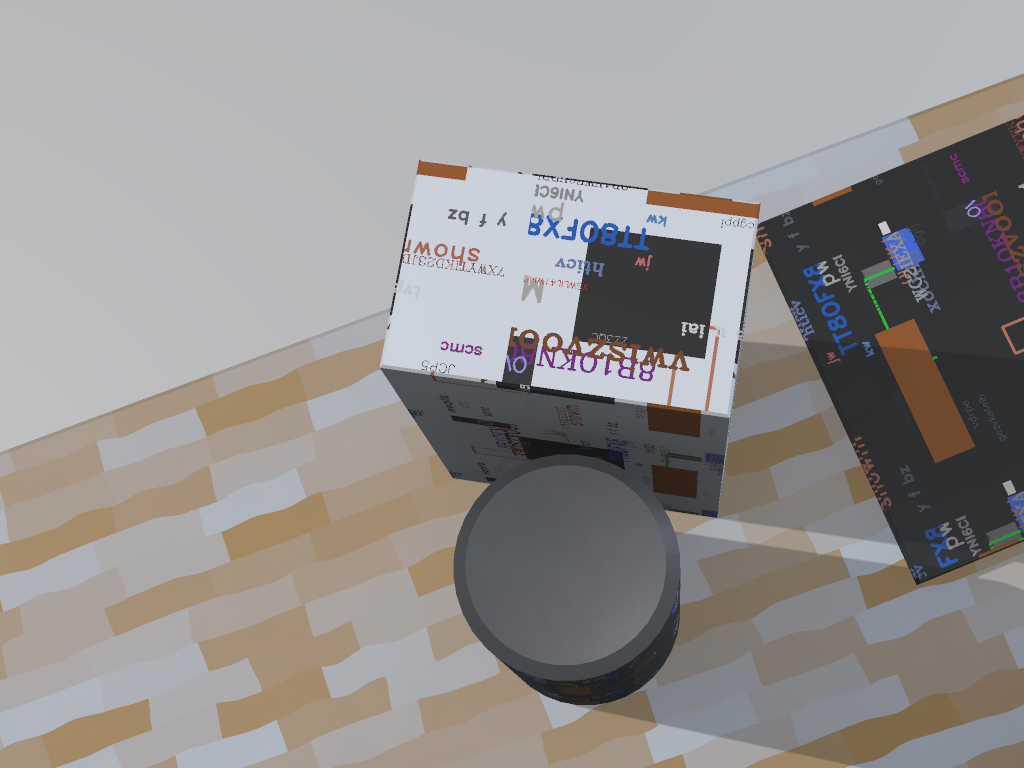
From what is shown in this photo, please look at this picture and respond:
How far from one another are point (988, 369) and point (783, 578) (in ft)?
0.34

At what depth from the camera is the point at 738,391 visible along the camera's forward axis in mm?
647

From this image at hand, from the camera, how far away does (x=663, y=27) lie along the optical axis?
136.1 centimetres

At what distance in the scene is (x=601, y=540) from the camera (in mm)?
515

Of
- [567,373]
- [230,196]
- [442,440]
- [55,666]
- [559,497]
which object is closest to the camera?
[567,373]

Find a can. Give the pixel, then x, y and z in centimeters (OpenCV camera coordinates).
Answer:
[571, 578], at (1.7, 5.6, 51.4)

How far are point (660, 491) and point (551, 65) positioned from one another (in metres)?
0.81

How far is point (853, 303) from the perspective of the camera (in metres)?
0.64

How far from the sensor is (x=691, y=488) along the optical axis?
588mm

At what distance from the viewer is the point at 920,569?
0.62 m

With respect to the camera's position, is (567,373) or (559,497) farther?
(559,497)

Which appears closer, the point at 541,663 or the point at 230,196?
the point at 541,663

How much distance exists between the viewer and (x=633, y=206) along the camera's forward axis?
493 millimetres

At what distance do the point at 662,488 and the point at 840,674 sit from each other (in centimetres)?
9.4

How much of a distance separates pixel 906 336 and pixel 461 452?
0.17 m

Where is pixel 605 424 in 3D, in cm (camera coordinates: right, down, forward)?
(2.7, 1.2, 51.2)

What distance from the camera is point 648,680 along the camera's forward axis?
616 millimetres

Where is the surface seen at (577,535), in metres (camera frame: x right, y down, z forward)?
(0.019, 0.044, 0.516)
